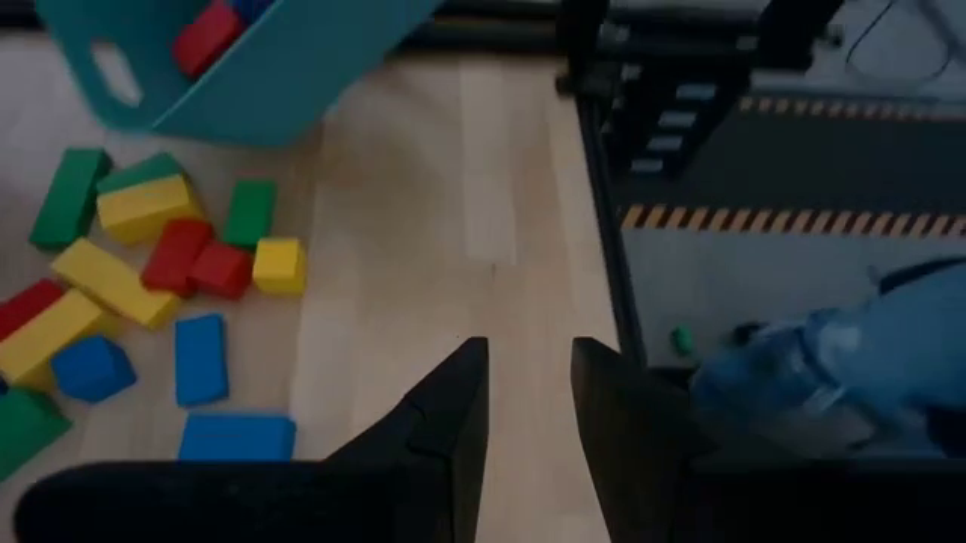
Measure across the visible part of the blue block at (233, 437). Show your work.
True size: about 6.6 cm
Endpoints: (183, 437), (295, 437)
Size in the image = 295 - 183 = 112 px
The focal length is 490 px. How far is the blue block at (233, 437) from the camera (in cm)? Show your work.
Distance = focal length * true size / size in the image = 490 * 6.6 / 112 = 28.9 cm
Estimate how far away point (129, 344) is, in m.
0.346
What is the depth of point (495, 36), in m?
0.517
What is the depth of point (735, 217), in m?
1.416
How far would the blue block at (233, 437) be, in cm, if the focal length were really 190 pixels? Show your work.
Distance = focal length * true size / size in the image = 190 * 6.6 / 112 = 11.2 cm
